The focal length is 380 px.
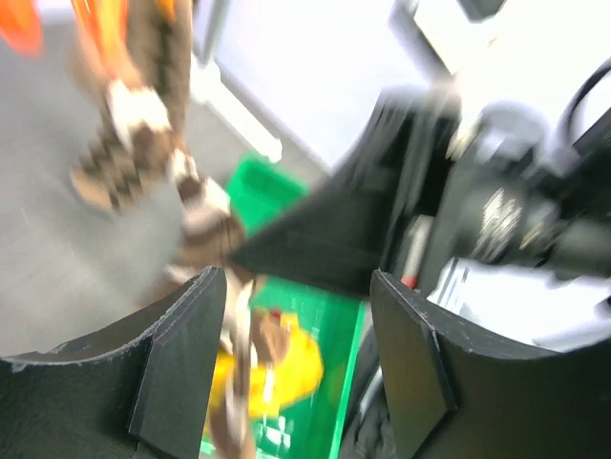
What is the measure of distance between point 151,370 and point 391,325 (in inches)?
2.73

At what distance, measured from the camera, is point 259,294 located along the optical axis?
520 mm

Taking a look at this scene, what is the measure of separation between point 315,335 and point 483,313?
371 mm

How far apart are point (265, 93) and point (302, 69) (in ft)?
0.283

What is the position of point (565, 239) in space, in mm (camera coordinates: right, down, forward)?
(120, 4, 172)

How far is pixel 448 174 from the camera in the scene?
158mm

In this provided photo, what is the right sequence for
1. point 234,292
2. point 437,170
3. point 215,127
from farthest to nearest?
1. point 215,127
2. point 234,292
3. point 437,170

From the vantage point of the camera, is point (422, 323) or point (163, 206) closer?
point (422, 323)

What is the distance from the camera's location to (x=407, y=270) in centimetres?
17.0

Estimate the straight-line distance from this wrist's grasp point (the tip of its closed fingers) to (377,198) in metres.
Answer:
0.056

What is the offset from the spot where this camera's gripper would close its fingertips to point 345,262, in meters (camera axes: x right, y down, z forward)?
(0.022, -0.003, 0.034)

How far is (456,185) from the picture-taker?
0.503 feet

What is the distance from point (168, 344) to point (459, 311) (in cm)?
68.6

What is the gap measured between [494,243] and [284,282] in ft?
0.331

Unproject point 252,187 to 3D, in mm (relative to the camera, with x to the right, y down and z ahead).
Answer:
(-85, -69, 591)

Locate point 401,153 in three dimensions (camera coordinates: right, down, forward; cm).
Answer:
(4.2, -3.5, 16.7)

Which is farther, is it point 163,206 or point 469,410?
point 163,206

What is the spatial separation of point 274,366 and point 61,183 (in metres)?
0.349

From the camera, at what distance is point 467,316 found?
2.252ft

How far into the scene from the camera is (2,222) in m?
0.416

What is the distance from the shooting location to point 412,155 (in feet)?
0.524

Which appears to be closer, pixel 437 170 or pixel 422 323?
pixel 422 323

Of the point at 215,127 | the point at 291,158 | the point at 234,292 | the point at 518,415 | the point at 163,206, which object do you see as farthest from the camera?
the point at 291,158

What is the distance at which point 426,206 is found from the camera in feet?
0.549

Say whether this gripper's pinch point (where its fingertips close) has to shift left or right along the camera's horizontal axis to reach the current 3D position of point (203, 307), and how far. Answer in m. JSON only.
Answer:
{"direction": "left", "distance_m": 0.028}

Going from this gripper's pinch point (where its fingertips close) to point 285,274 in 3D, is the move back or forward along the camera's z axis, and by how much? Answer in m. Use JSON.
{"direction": "forward", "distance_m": 0.039}

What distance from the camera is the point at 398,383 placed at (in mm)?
107
